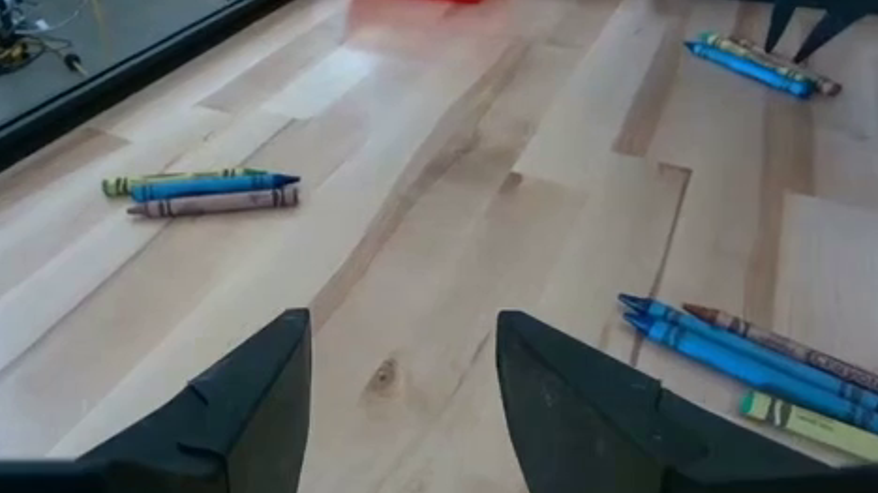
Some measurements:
Work out how the tool tip must move in its own frame to touch the yellow-green crayon located at <764, 409>. (Unit: centimeters) Leave out the unit. Count left and down and forward as positive.
Answer:
-13.5, +7.6, +8.1
How far is the central blue crayon located at <267, 180> displaced sideways from the gripper fingers (centimeters)? Leave out the unit. Count left as positive.
Answer:
+5.6
Along the gripper's pointing direction, would the central blue crayon located at <267, 180> lie beyond a 10cm advance? True or false?
Answer:
true
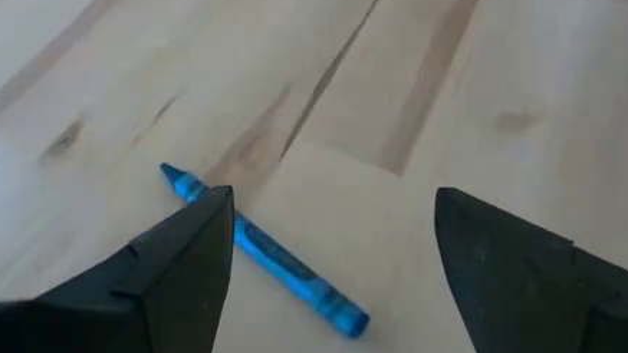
Work out how the tool tip must move in its own frame to touch the blue crayon. (Unit: centimeters) Leave out the unit. Positive means left and down and forward.
Answer:
+0.2, +4.2, +2.0
